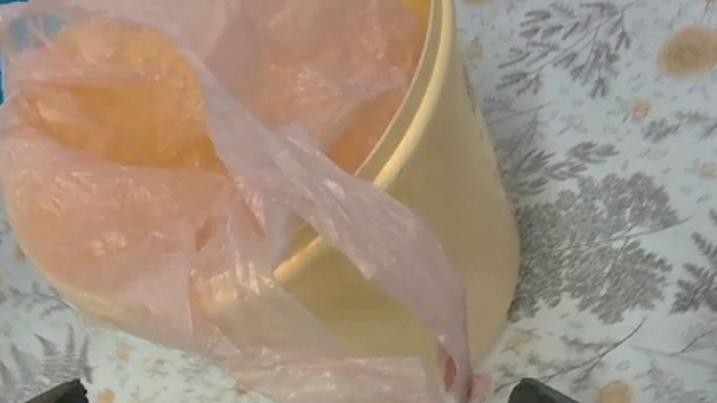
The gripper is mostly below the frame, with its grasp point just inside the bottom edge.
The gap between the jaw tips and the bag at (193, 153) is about 12 inches.
